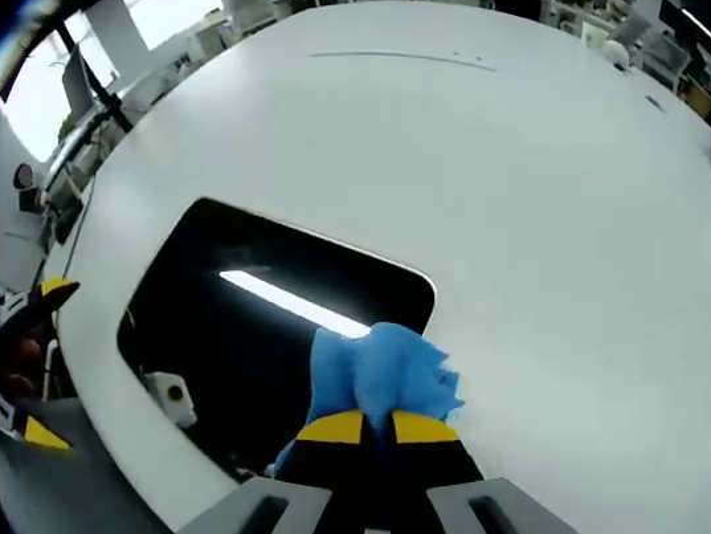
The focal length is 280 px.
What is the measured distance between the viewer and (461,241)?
6.43 inches

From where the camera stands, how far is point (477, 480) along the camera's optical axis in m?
0.056

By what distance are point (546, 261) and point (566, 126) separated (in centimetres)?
18.6

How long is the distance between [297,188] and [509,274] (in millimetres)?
163

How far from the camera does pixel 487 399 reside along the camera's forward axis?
0.120 metres

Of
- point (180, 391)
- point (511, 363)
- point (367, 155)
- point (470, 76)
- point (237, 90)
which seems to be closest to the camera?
point (511, 363)

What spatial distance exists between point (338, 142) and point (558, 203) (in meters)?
0.186

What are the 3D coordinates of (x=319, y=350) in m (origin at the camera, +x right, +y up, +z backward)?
(-0.016, -0.037, -0.121)

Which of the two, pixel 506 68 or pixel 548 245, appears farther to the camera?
pixel 506 68

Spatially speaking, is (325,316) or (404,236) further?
(404,236)

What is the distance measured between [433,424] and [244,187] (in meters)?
0.225

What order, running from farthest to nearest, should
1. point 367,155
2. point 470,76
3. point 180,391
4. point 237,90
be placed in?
point 237,90
point 470,76
point 367,155
point 180,391

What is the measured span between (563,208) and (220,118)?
40.0 cm

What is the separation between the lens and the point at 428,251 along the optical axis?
0.164m

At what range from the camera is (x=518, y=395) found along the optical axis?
0.117 m

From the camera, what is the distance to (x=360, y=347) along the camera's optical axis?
0.116 m

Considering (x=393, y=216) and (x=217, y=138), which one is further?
(x=217, y=138)

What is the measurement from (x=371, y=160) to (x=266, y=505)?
0.217 metres

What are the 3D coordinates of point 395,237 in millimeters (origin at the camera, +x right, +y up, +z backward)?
(25, 18, -172)

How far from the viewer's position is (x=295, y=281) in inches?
6.50

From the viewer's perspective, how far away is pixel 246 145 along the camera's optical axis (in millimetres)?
256

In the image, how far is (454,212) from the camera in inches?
6.84

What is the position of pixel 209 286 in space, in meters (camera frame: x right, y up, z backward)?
(-0.103, -0.013, -0.177)
